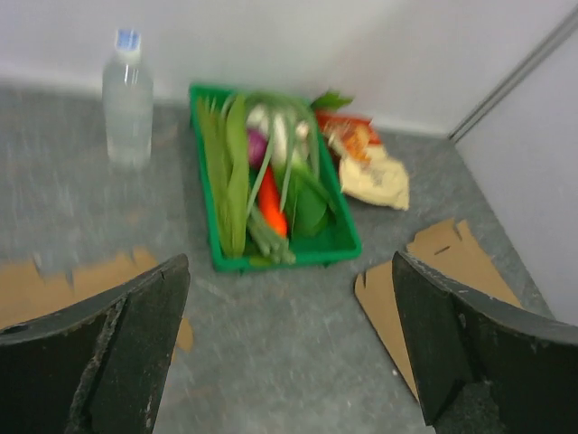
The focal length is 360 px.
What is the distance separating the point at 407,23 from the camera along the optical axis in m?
0.70

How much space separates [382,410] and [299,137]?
1.536ft

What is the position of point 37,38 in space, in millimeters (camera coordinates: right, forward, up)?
(-413, 564, 288)

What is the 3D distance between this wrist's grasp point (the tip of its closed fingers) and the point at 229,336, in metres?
0.38

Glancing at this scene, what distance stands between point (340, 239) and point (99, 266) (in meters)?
0.38

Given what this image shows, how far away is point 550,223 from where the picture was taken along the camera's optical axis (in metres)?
0.81

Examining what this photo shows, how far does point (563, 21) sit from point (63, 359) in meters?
1.06

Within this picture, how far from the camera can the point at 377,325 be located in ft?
1.93

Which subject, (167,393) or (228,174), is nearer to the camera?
(167,393)

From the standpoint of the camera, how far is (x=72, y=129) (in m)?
0.58

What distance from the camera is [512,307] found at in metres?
0.09

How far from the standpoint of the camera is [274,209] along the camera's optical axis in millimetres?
584

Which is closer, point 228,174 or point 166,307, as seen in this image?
point 166,307

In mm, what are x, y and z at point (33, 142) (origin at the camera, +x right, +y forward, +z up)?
(-401, 539, 116)

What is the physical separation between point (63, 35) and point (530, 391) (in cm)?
73.3

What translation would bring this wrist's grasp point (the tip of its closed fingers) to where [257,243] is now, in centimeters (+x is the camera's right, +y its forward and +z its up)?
(-5.1, 36.4, -1.8)

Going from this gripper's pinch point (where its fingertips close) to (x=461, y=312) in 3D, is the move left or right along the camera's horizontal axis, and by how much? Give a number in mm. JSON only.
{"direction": "right", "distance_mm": 45}

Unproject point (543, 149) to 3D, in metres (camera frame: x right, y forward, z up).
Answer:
(0.587, 0.827, 0.161)

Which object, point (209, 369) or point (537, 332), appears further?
point (209, 369)

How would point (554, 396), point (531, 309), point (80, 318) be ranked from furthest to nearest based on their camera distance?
point (531, 309) > point (80, 318) > point (554, 396)

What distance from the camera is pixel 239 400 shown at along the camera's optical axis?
1.498 ft

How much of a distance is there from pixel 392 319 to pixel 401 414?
5.68 inches

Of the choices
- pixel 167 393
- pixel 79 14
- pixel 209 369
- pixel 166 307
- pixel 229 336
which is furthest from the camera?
pixel 79 14

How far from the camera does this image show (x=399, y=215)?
2.475 ft

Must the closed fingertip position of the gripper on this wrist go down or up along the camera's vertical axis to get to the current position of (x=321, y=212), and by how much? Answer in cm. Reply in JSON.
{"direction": "up", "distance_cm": 2.7}

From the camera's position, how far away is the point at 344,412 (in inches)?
19.53

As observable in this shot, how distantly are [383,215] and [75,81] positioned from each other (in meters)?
0.63
